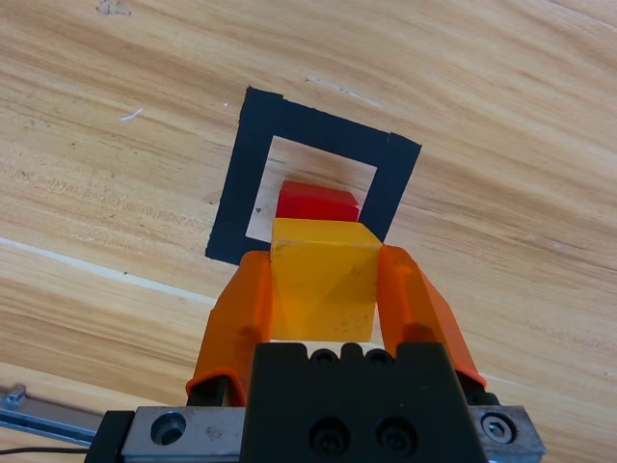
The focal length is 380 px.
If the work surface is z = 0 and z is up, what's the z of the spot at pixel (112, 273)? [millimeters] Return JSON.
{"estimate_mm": 0}

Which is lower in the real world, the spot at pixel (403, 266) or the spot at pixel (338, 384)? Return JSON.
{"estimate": "spot at pixel (403, 266)"}

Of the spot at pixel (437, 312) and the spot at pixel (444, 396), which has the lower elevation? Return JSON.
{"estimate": "spot at pixel (437, 312)"}

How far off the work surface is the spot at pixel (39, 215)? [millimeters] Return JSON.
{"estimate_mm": 0}

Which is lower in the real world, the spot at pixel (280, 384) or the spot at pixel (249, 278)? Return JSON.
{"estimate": "spot at pixel (249, 278)"}

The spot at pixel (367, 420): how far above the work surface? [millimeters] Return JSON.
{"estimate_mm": 167}

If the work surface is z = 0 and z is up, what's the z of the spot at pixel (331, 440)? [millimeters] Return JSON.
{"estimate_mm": 168}

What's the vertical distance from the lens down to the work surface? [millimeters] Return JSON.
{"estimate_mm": 221}

